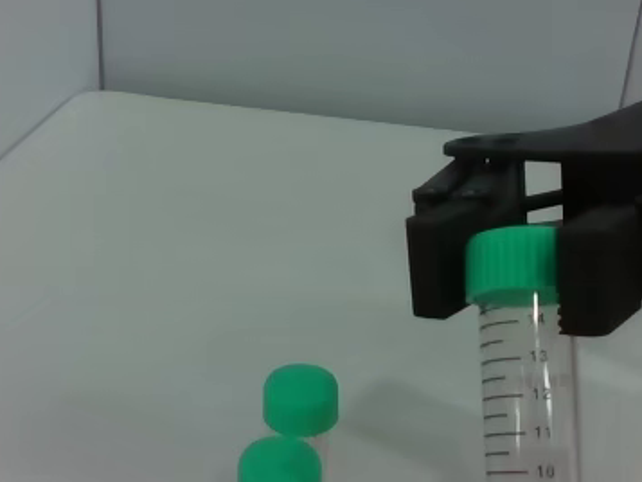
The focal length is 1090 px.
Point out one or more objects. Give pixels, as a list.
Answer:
- tube [522,455]

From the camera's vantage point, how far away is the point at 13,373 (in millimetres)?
492

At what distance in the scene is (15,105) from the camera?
699 millimetres

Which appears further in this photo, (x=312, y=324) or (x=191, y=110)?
(x=191, y=110)

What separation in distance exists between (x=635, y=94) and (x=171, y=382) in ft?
1.435

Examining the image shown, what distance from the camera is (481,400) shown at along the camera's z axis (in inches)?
19.82

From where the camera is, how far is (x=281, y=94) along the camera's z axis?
2.692 ft

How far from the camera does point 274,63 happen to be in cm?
81.0

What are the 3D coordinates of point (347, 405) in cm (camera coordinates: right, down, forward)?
(1.2, 7.4, 49.1)

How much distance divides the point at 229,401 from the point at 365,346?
82mm

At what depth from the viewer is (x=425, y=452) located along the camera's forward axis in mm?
465

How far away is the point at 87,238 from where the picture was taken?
612mm

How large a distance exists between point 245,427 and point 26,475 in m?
0.094

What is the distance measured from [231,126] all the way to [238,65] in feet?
0.205

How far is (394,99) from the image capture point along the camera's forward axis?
2.652 feet

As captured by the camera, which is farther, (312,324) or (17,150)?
(17,150)

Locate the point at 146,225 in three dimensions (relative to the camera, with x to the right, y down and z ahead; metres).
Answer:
(-0.101, -0.009, 0.631)

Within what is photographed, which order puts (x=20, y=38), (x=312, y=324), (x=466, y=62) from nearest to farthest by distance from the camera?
(x=312, y=324) → (x=20, y=38) → (x=466, y=62)
